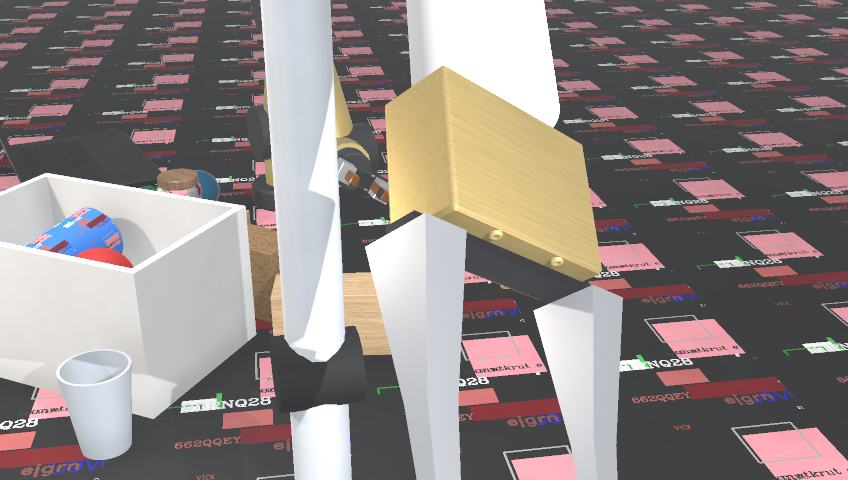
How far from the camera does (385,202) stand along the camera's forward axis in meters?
1.29

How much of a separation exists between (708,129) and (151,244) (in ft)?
4.04

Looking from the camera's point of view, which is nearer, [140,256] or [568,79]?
[140,256]

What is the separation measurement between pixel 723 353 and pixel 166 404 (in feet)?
2.10

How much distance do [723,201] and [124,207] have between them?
960 mm

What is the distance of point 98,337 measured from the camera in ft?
3.29

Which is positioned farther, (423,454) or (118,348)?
(118,348)

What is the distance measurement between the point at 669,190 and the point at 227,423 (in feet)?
3.07

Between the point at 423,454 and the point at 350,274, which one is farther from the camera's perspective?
the point at 350,274

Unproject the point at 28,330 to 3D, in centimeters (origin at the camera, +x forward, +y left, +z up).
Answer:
(104.4, 43.0, -9.8)

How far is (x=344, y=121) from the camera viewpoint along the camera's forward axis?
1.43 m

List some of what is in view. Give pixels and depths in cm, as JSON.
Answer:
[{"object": "cup", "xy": [99, 402], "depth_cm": 91.7}]

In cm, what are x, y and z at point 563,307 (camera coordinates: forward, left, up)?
(37.7, -5.5, -2.6)

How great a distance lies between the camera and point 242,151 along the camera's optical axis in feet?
6.07

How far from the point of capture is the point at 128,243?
1.20 metres

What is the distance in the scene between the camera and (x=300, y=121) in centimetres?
68.4

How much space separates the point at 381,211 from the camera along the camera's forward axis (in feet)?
5.12

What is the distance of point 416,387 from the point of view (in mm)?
299
